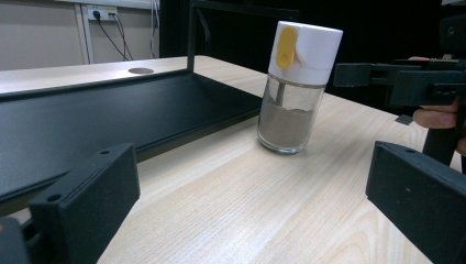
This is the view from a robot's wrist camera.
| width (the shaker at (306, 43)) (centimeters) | 5.4 |
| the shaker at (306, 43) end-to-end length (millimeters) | 126 |
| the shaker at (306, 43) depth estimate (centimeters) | 19.3 |
